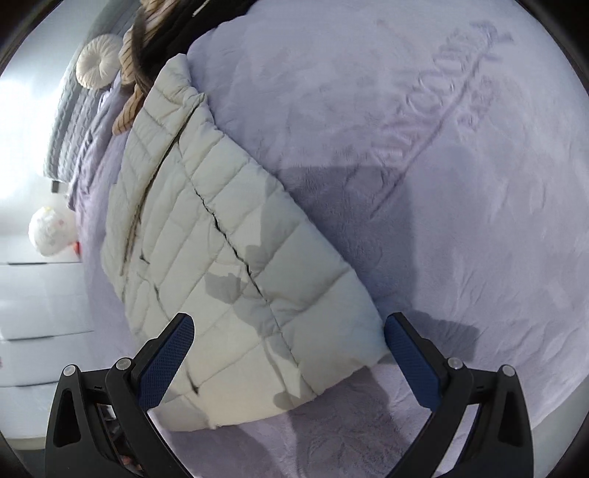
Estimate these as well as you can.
[request] depth of the spot at pixel (339, 378)
[reply] Roughly 11.2 centimetres.
[request] Checking: how far is the spot at pixel (129, 231) from my camera right now?
[reply] Roughly 30.6 centimetres.
[request] how much deeper in the frame is the spot at pixel (136, 142) than the spot at pixel (200, 362)
[reply] Roughly 6.6 centimetres.
[request] Are the camera and the spot at pixel (342, 205) separated by more than 20 centimetres? Reply YES or NO.
[reply] NO.
[request] Which object, the spot at pixel (411, 299) or the spot at pixel (211, 121), has more distance to the camera?
[reply] The spot at pixel (211, 121).
[request] How far apart are the spot at pixel (136, 142) and the spot at pixel (411, 299) in real space, point to point?
[reply] Roughly 39.7 centimetres.
[request] I want to know how far the spot at pixel (342, 205) is from the spot at pixel (200, 362).
[reply] Roughly 19.7 centimetres.
[request] What is the Euclidean distance between the spot at pixel (211, 121) and the spot at pixel (129, 231)?
[reply] Roughly 23.3 centimetres.
